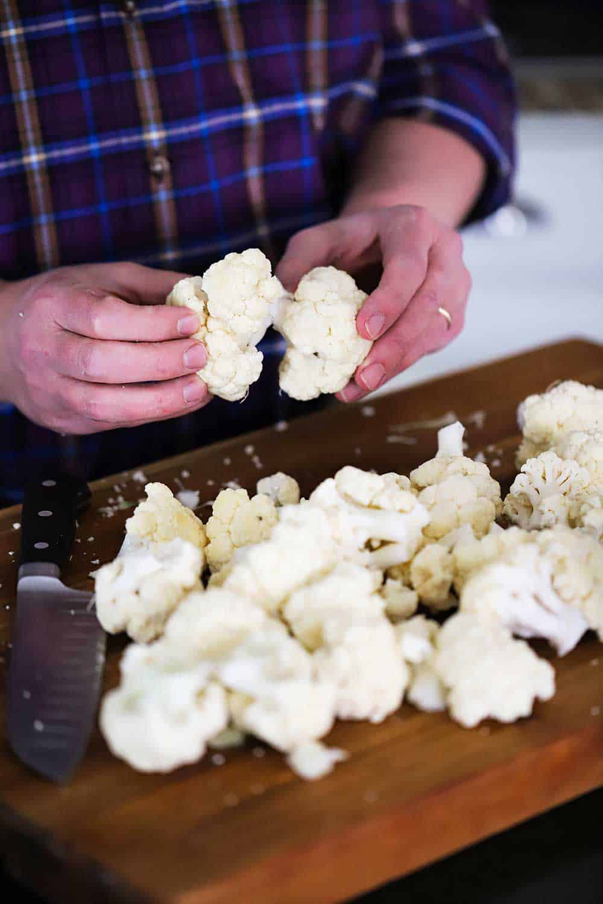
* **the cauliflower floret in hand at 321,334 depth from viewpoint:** 99 centimetres
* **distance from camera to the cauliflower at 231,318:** 97 centimetres
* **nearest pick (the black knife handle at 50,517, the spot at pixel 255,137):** The black knife handle at 50,517
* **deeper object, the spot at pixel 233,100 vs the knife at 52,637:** The spot at pixel 233,100
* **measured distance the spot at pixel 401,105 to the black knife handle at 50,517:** 52 centimetres
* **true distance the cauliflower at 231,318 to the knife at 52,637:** 23 centimetres
